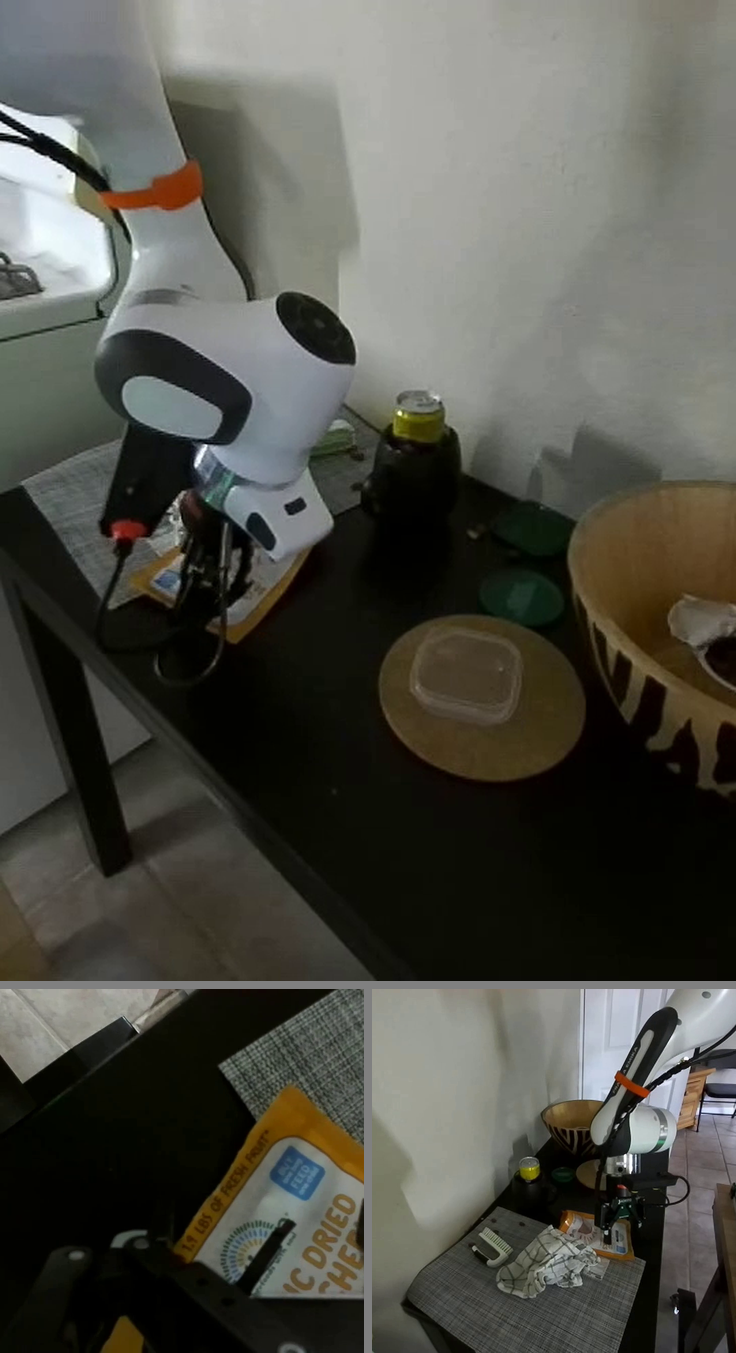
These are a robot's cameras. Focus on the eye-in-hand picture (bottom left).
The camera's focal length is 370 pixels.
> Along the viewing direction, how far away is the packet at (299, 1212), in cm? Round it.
16cm
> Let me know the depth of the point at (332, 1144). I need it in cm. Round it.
17cm
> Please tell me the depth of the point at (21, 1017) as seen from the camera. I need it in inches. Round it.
35in
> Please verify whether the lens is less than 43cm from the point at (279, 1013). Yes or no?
yes
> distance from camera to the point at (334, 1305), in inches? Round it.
4in
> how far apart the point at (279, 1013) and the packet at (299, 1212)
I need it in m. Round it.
0.10m
